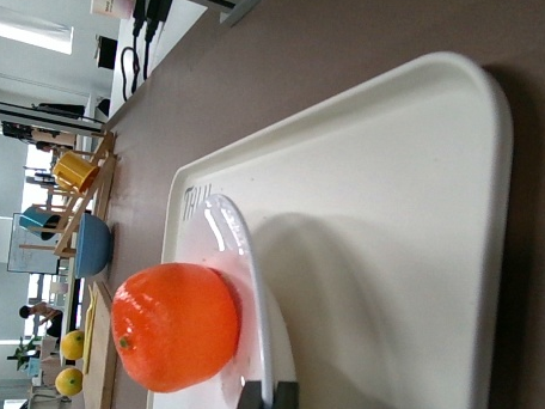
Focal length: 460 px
**Check whether the orange at (173, 311) measures more than 3.2 cm from side to side. Return JSON.**
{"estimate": true}

